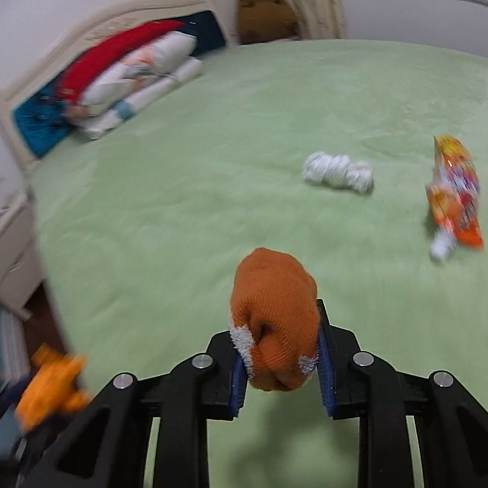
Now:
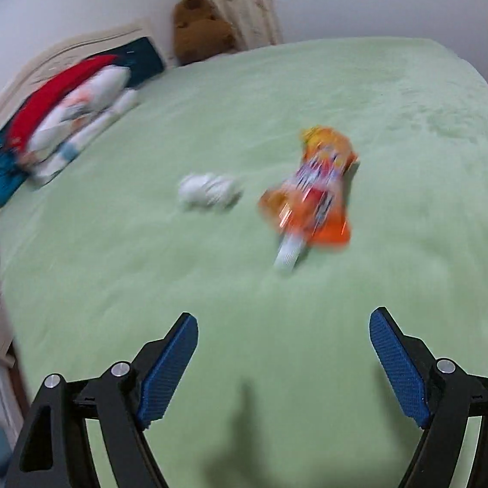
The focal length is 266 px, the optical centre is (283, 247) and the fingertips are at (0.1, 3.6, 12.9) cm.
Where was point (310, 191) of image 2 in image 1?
[462, 195]
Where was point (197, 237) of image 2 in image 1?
[337, 216]
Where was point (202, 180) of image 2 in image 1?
[341, 161]
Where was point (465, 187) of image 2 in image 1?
out of view
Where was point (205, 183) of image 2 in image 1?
[346, 164]
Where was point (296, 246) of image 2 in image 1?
[451, 242]
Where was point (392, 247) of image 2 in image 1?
out of view
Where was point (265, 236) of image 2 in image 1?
[414, 227]
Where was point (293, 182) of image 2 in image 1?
[449, 184]
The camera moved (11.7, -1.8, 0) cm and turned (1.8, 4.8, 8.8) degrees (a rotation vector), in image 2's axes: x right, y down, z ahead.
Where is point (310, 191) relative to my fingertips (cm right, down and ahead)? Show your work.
Match in image 1: (462, 195)
Lens distortion: too large to triangulate
Depth by eye ~ 21.7 cm
Right of the camera = (x - centre x) * depth / focal length = (310 - 283) * 21.7 / 266 = 2.2 cm
Down from the camera = (y - centre y) * depth / focal length = (191 - 247) * 21.7 / 266 = -4.6 cm
Offset = (right, down, depth) - fingertips = (2.2, -4.6, 21.7) - (0.1, 3.6, 12.9) = (2.1, -8.2, 8.8) cm
Would closing now pinch that exact spot? no
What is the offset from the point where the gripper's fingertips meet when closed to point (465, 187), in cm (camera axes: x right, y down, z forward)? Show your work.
Match in image 1: out of view, so can't triangulate
Depth by eye ~ 22.3 cm
Right of the camera ~ 18.9 cm
Down from the camera ~ -6.2 cm
Offset = (right, down, depth) - fingertips = (18.9, -6.2, 22.3) - (0.1, 3.6, 12.9) = (18.8, -9.8, 9.4) cm
Would closing now pinch that exact spot? no
